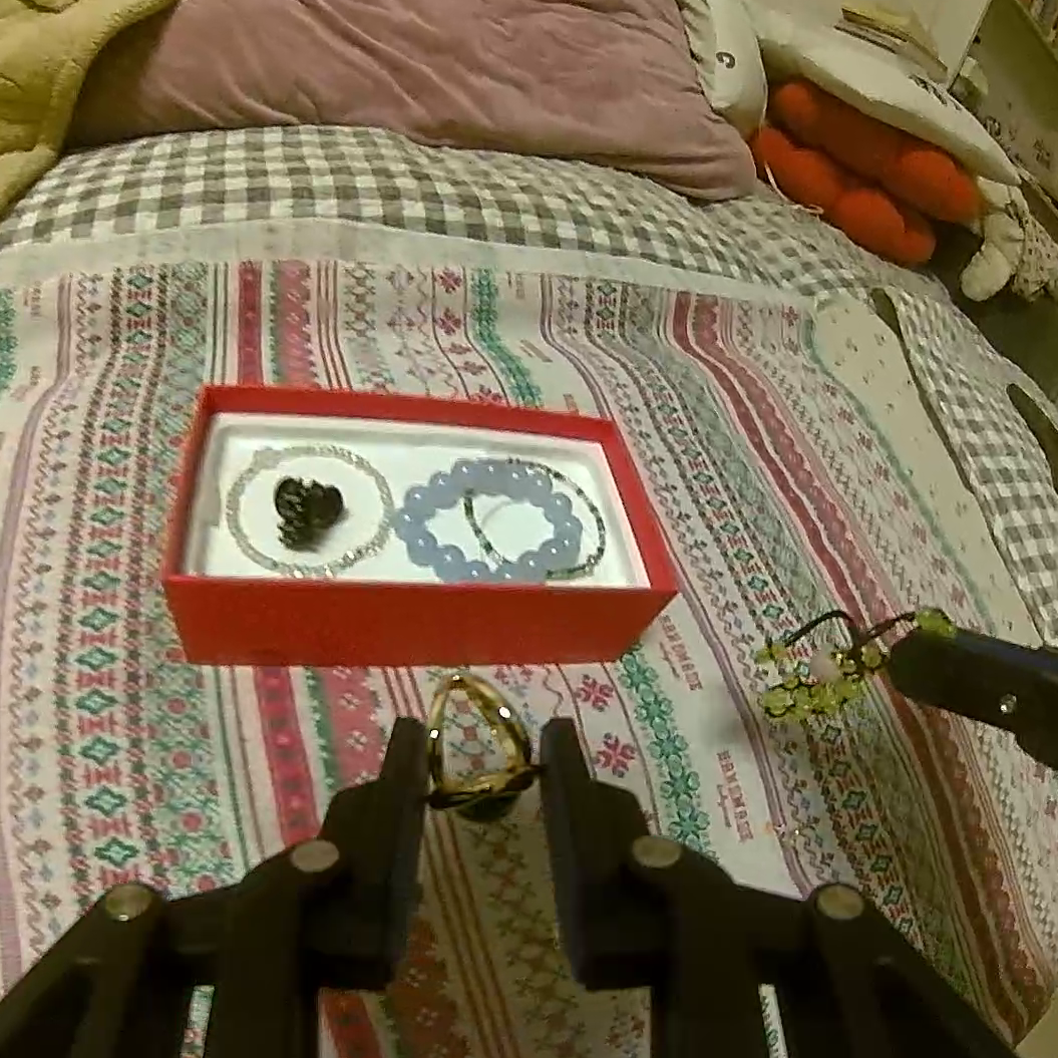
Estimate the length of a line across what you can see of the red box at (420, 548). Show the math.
Actual size: about 10.9 cm
Edges: (417, 666), (424, 399)
Size in pixels = sqrt((424 - 417)^2 + (666 - 399)^2) = 267 px
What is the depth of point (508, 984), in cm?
17.7
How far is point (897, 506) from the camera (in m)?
0.38
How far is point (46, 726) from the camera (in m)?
0.18
